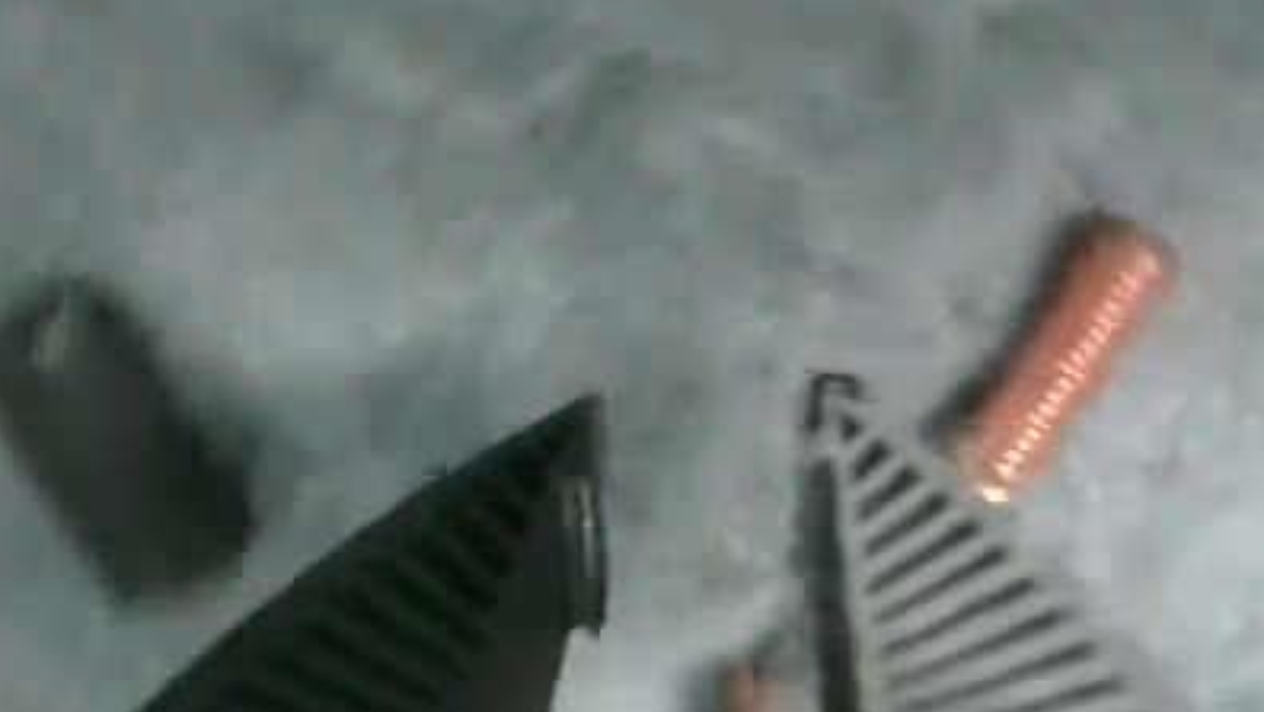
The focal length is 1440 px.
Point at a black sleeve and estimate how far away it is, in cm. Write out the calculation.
Position in the image: (113, 435)
Edge pixels: (17, 303), (206, 576)
Size in the image = sqrt((206 - 17)^2 + (576 - 303)^2) = 332 px
True size ≈ 3.5 cm
Depth = focal length * true size / size in the image = 1440 * 3.5 / 332 = 15.2 cm
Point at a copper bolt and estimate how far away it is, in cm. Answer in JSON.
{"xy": [1064, 359], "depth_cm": 13.9}
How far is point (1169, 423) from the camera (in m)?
0.145
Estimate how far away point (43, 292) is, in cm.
15.2
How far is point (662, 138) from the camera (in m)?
0.137
